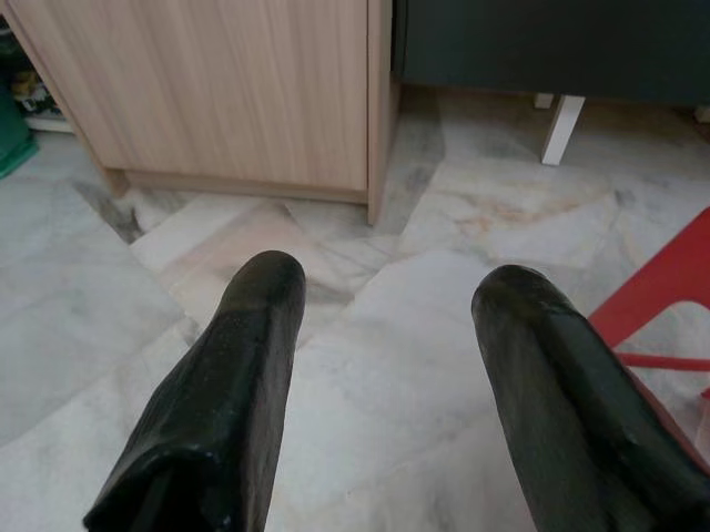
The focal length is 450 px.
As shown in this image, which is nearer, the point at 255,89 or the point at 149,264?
the point at 255,89

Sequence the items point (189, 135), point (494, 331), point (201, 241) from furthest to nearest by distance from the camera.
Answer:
point (201, 241)
point (189, 135)
point (494, 331)

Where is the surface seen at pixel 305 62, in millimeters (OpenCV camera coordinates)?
(-81, -300, 647)

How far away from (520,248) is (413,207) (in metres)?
0.227

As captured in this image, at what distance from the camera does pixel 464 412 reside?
65.7 cm

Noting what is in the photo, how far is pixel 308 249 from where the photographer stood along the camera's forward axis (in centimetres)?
85.5

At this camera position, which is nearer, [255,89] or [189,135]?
[255,89]

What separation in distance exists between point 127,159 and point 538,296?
36.66 inches

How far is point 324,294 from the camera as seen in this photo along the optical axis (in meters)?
0.792

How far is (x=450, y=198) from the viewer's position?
94.3cm

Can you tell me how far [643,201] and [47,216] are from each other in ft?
4.086

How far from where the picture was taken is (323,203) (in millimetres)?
933

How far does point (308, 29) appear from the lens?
60.9 centimetres

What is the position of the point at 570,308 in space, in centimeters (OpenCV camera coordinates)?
(3.7, 0.7, 7.9)

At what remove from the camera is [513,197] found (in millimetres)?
946

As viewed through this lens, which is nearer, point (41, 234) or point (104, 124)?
point (104, 124)

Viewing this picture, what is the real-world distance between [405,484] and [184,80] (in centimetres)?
68.5

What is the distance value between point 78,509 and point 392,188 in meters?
0.755

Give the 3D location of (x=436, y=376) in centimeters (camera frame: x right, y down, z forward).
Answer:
(11.6, 16.7, 69.5)

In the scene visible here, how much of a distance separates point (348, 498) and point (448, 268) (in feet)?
1.394

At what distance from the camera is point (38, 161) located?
1.027 m

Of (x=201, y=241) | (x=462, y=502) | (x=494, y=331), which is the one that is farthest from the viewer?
(x=201, y=241)

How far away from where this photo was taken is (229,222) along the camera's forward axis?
2.949 feet
